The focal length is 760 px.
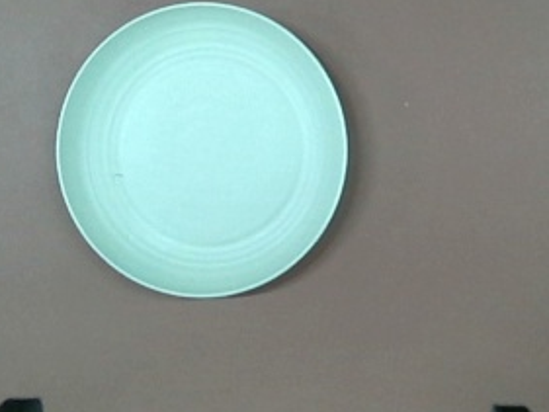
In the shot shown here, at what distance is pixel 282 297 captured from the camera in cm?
60.6

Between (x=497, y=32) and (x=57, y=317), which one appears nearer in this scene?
(x=497, y=32)

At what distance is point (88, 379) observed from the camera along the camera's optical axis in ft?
2.078

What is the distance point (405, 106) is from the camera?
1.904ft

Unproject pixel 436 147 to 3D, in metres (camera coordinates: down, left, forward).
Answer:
(-0.046, -0.126, 0.579)

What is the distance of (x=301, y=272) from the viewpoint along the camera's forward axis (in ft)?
1.974

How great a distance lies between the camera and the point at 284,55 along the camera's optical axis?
1.901 feet

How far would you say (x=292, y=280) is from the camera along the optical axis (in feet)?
1.979

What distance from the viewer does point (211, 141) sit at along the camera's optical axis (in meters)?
0.600

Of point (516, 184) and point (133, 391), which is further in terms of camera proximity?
point (133, 391)

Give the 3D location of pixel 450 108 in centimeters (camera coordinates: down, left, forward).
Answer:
(-7.6, -13.7, 57.6)

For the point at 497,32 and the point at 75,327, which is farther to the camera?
the point at 75,327

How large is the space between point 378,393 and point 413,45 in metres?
0.273

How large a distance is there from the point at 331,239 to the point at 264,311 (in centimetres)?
7.8

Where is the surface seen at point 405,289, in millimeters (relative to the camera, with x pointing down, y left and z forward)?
(65, -102, 591)

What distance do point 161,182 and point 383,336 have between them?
8.39 inches

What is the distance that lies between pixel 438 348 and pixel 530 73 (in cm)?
22.5

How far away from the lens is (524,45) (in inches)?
22.20

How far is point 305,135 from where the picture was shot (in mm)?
587

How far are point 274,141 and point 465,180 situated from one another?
152 millimetres

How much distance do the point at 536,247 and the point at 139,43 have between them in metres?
0.347
